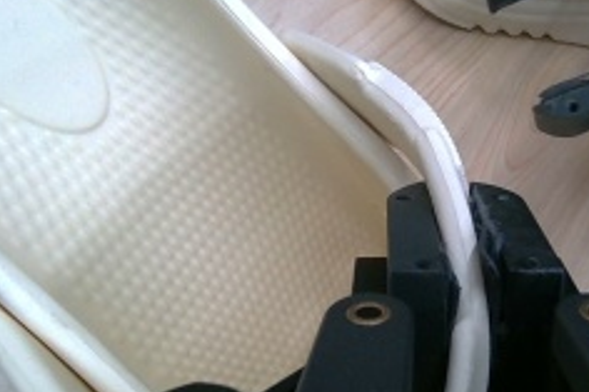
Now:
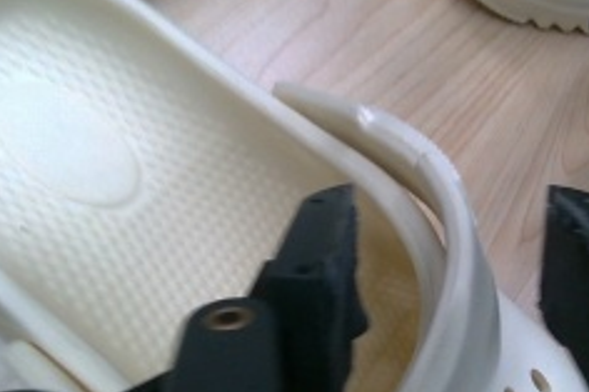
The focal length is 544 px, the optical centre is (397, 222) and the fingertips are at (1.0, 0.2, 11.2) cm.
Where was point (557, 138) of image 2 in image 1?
[501, 136]
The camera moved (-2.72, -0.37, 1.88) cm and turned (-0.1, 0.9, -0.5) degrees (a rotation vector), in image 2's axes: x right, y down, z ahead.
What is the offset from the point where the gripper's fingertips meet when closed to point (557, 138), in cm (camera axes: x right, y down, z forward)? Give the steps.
Match in image 1: (501, 136)
Lens distortion: small
With the camera's turn undone = (501, 136) rotated by (0.1, -0.9, 0.5) degrees = (493, 136)
Parallax in x = 493 − 557 = -64 px
Pixels from centre = 493 − 397 = 96 px
Depth = (focal length × move right − pixels from centre × move ahead) ÷ parallax = (544 × (-2.72) − 96 × 1.88) ÷ (-64) = (-1479.68 − 180.48) ÷ (-64) = -1660.16 ÷ (-64) = 25.9 cm
Right of the camera = (x − centre x) × depth ÷ focal length = (557 − 397) × 25.9 ÷ 544 = 7.6 cm
Down from the camera = (y − centre y) × depth ÷ focal length = (138 − 222) × 25.9 ÷ 544 = -4.0 cm
From the fingertips = (right, down, depth) − fingertips = (7.6, -4.0, 25.9) − (1.0, 0.2, 11.2) = (6.6, -4.2, 14.7) cm
Between the fingers? no
